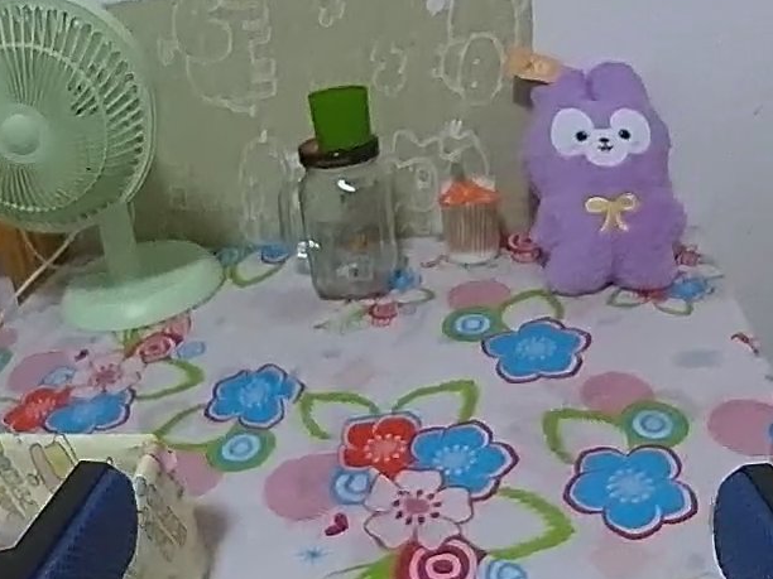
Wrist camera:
<question>Planning a pinch grasp on the purple plush bunny: how wide is it? Roughly is fine. Reply in plain English.</question>
<answer>Somewhere near 12 centimetres.</answer>
<question>please estimate depth for the purple plush bunny
Roughly is fine. Reply in plain English.</question>
<answer>It's roughly 65 centimetres from the lens.</answer>
